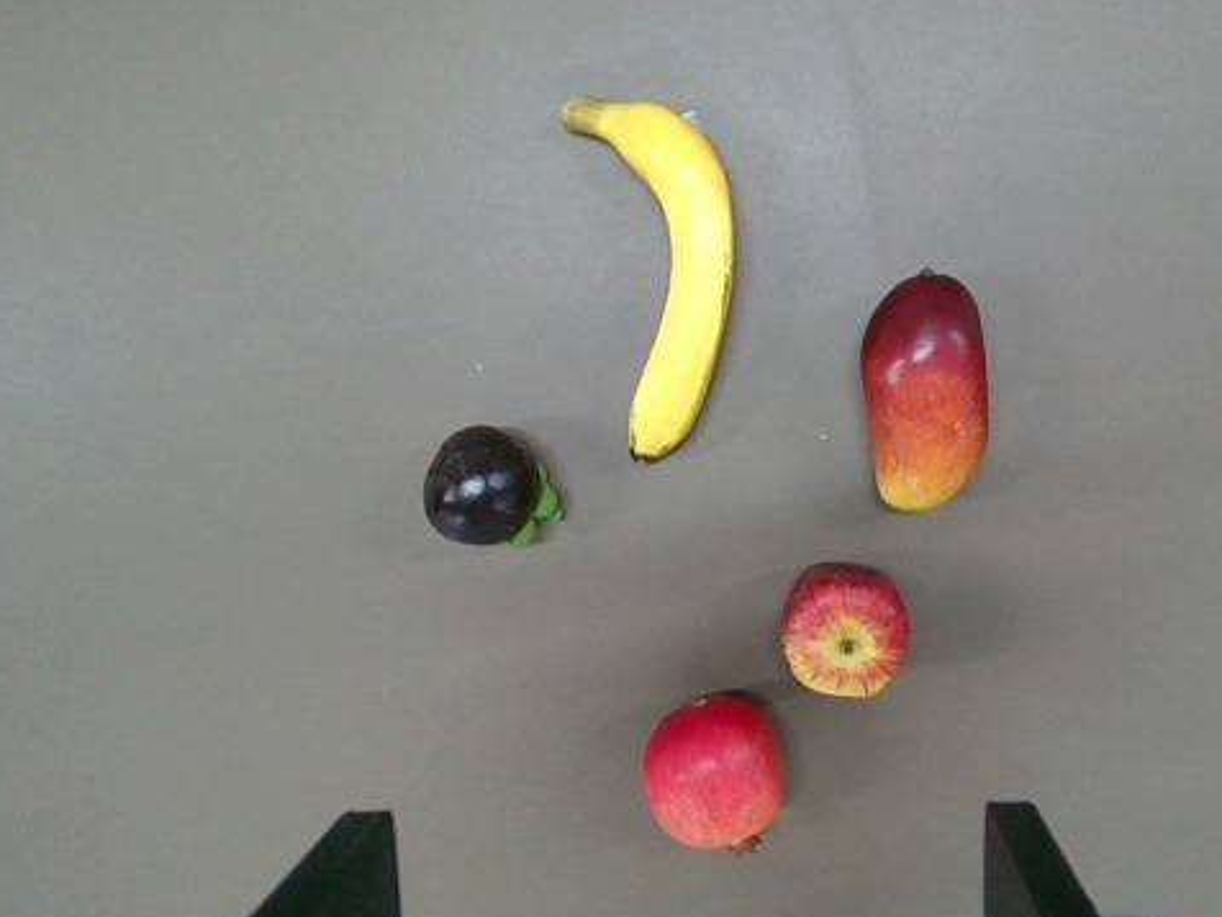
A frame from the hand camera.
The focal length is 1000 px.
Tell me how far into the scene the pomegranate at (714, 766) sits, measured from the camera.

Around 0.513 metres.

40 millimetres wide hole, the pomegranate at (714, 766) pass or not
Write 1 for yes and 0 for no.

0

